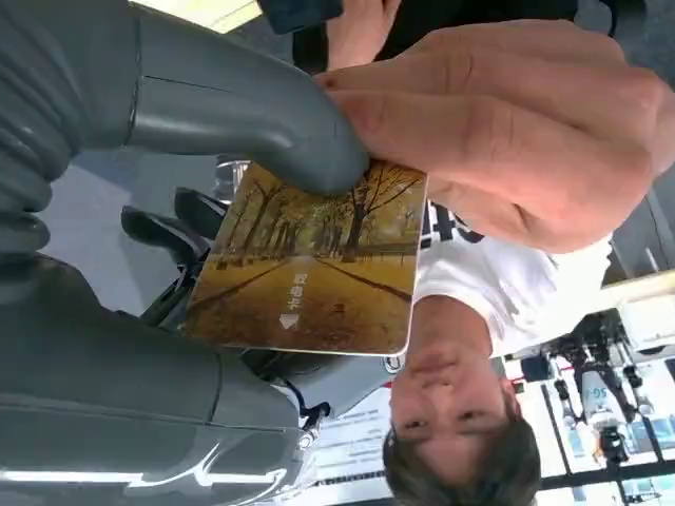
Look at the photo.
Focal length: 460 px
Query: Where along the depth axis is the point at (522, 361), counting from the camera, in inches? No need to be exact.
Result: Estimated at 173 inches.
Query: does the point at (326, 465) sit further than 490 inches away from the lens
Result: No.
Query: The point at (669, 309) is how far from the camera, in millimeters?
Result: 2285 millimeters or so.
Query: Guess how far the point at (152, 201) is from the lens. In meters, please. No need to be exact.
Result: 1.34 meters, roughly.
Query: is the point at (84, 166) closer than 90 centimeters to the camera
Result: No.
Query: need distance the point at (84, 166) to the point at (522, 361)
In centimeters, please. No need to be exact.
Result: Estimated: 407 centimeters.
